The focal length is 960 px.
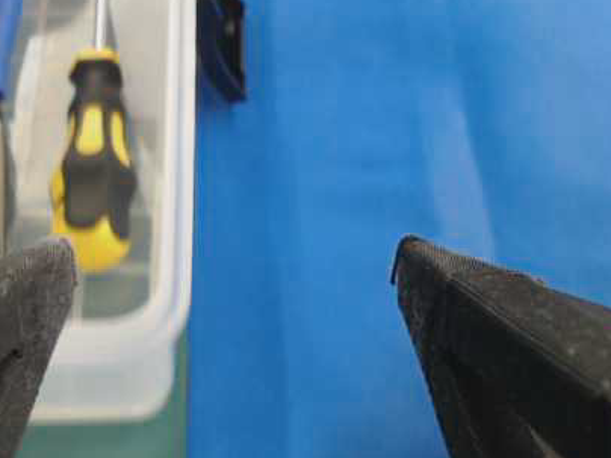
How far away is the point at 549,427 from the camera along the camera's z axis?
106 millimetres

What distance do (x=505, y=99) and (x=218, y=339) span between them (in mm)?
146

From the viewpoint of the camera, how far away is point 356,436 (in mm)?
294

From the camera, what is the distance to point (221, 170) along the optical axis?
340 mm

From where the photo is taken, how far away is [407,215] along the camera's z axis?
0.336 m

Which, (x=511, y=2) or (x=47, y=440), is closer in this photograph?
(x=47, y=440)

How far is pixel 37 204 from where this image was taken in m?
0.322

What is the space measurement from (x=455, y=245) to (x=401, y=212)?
22 millimetres

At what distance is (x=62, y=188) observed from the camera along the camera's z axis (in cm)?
29.9

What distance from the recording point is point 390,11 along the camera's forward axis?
15.18 inches

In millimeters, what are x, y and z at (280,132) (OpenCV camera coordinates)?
(-9, -35, 350)

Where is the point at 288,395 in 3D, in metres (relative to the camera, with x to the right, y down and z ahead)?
(-0.005, 0.051, 0.298)

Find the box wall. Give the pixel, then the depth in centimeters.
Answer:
[158, 324], 22.9 centimeters

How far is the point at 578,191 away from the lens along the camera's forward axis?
1.140 ft

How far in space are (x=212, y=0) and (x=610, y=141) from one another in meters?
0.155

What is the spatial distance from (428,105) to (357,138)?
0.032 m
